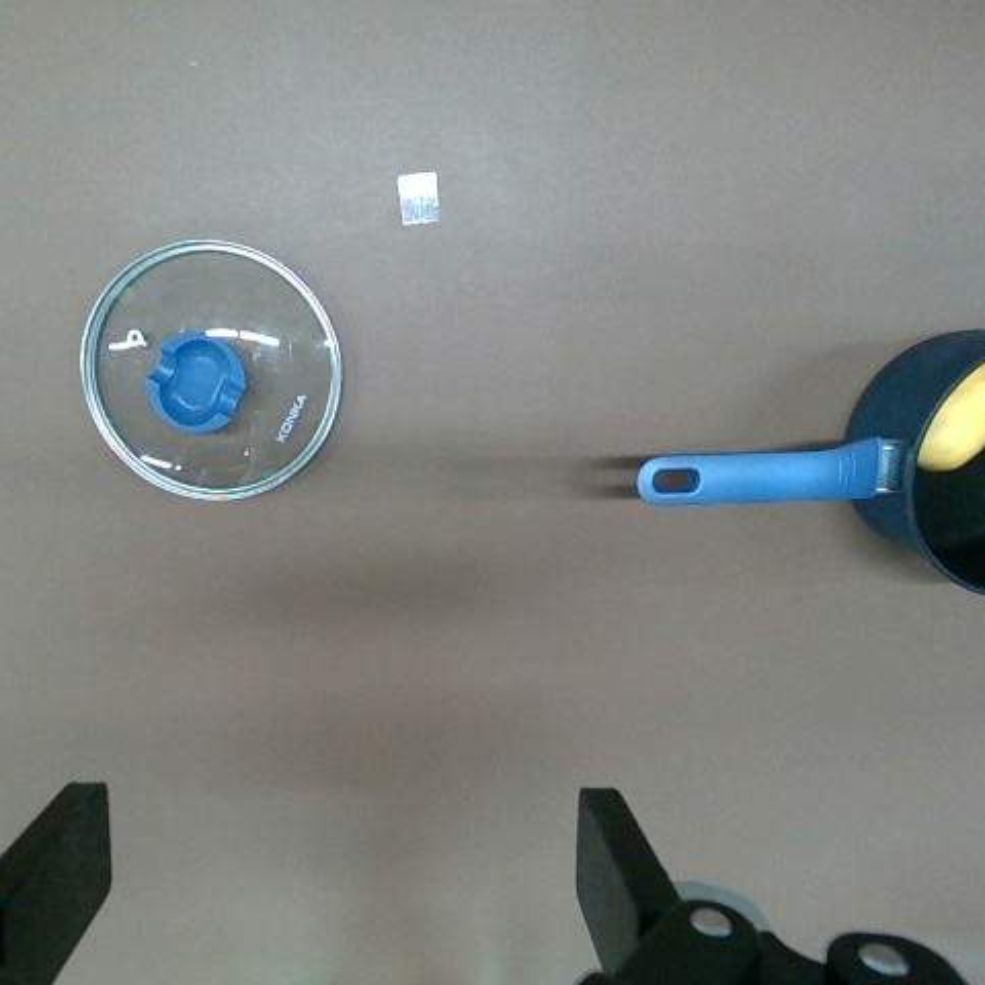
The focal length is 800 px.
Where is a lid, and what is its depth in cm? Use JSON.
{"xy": [210, 397], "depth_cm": 48.8}
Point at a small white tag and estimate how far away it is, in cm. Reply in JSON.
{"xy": [421, 200], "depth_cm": 50.9}
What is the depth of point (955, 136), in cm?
50.7
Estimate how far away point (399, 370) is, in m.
0.54
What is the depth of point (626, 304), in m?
0.53
